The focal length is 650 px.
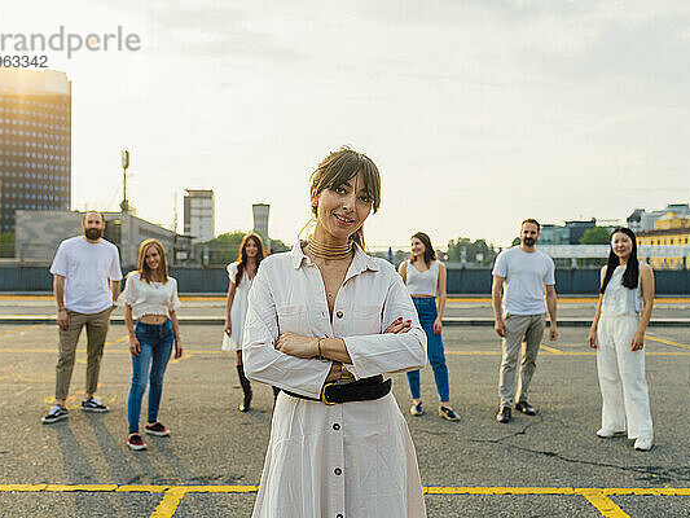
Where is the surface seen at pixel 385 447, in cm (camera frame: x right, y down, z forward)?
(14, 66, 229)

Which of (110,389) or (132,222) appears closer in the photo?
(110,389)

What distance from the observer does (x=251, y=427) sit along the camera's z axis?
6220mm

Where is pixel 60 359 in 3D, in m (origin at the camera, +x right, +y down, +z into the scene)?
(-2.89, 1.02, 6.60)

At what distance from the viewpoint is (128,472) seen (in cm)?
492

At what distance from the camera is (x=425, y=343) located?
2449 mm

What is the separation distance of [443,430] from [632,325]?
1972mm

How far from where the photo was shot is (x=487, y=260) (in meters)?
32.0

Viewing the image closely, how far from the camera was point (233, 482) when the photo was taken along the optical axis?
4698 millimetres

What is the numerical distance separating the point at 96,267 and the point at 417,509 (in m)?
5.25

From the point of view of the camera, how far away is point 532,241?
22.6ft

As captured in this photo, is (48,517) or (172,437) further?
(172,437)

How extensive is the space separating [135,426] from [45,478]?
93 cm

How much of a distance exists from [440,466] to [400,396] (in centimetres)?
267

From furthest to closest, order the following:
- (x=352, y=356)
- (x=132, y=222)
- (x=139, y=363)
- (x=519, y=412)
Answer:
(x=132, y=222) > (x=519, y=412) > (x=139, y=363) > (x=352, y=356)

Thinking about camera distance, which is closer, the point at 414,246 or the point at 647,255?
the point at 414,246

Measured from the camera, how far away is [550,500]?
4.39 meters

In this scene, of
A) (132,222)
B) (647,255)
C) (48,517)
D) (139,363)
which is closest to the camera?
(48,517)

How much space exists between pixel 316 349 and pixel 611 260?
15.8ft

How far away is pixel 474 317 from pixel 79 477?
14.2m

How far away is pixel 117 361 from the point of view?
10.2 metres

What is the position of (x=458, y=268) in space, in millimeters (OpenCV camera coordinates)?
(5401, 461, 30960)

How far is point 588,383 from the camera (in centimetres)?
863
